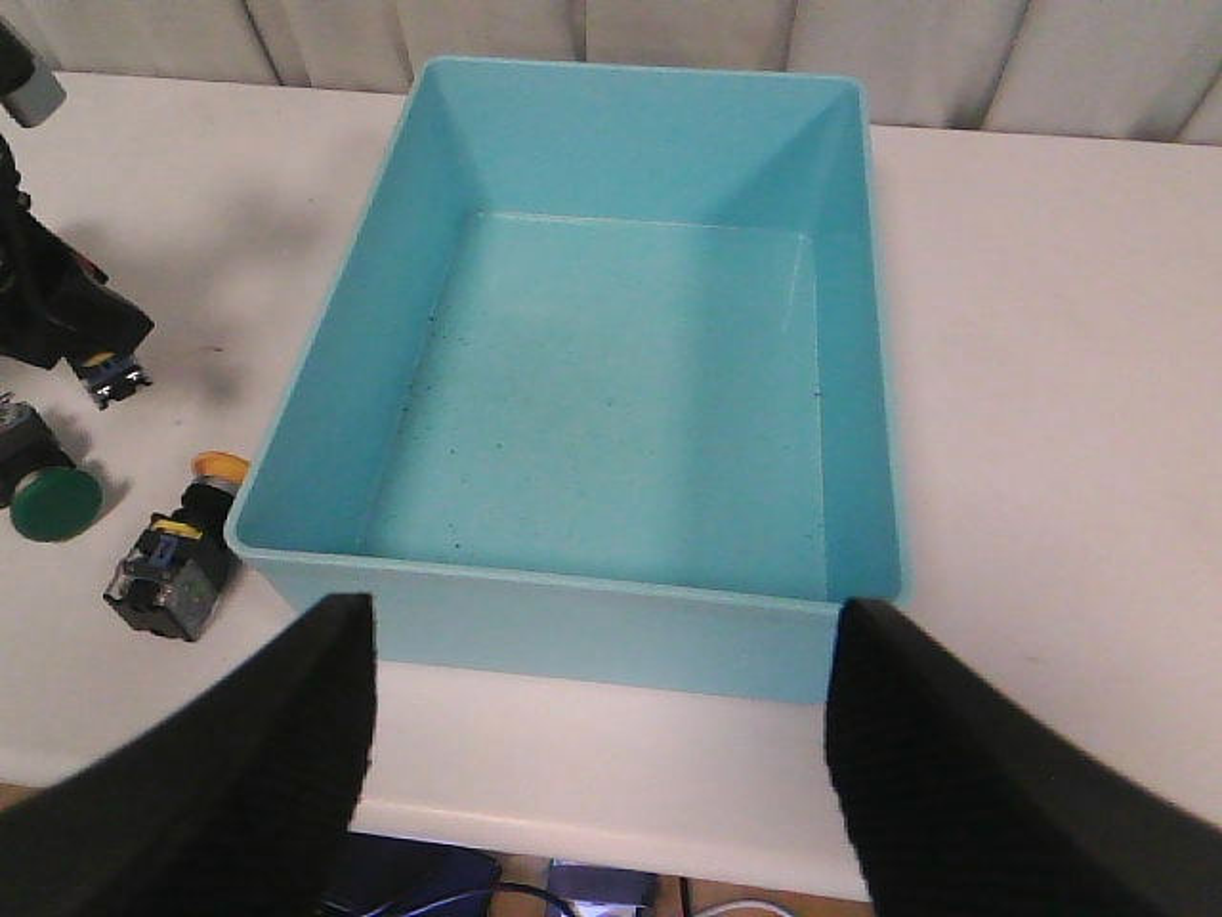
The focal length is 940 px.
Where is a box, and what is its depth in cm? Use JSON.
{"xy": [579, 428], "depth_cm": 48.1}
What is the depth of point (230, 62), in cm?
66.4
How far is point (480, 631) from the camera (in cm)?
36.5
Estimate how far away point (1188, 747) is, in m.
0.389
